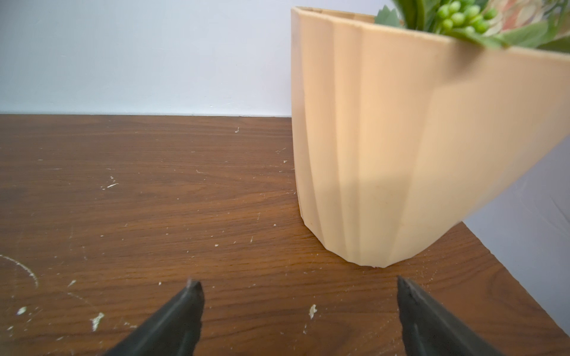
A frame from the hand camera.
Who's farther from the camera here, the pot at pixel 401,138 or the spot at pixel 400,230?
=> spot at pixel 400,230
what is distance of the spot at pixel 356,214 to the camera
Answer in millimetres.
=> 135
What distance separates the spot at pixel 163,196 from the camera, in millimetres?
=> 247
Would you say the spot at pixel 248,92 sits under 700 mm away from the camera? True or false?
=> True.
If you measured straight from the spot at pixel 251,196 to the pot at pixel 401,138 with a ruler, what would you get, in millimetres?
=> 196
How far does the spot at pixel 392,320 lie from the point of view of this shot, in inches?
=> 6.4
